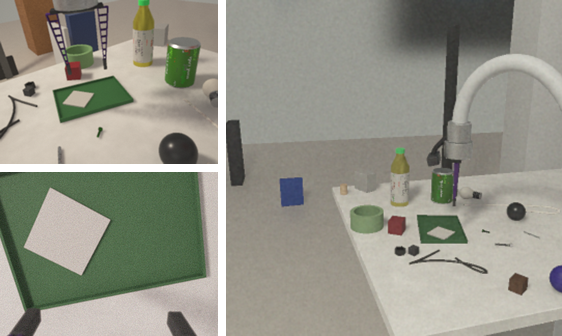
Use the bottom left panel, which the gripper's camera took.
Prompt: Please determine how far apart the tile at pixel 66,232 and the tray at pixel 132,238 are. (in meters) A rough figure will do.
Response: 0.06

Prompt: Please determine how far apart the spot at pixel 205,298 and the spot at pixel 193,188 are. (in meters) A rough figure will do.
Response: 0.11

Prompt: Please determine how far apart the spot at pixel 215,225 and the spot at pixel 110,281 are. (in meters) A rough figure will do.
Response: 0.11

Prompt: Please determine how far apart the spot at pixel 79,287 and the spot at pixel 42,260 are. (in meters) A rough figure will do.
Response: 0.04

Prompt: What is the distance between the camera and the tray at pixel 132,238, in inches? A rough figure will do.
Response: 8

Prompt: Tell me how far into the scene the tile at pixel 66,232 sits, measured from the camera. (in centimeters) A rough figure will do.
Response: 19

